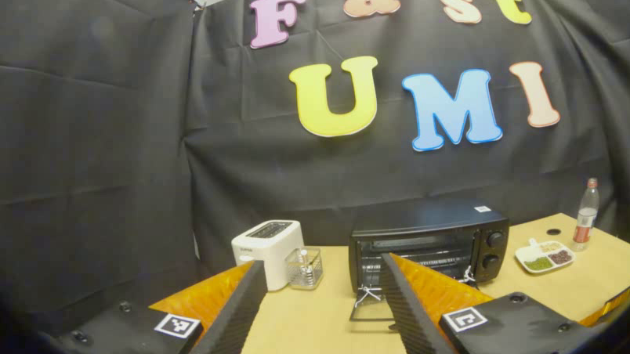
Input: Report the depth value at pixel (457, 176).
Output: About 81 centimetres.
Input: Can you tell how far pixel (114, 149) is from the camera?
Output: About 68 centimetres.
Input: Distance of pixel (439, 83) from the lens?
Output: About 82 centimetres.
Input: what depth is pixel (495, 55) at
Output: About 74 centimetres.
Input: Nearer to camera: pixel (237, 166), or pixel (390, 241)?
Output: Pixel (390, 241).
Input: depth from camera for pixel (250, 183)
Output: About 100 centimetres.
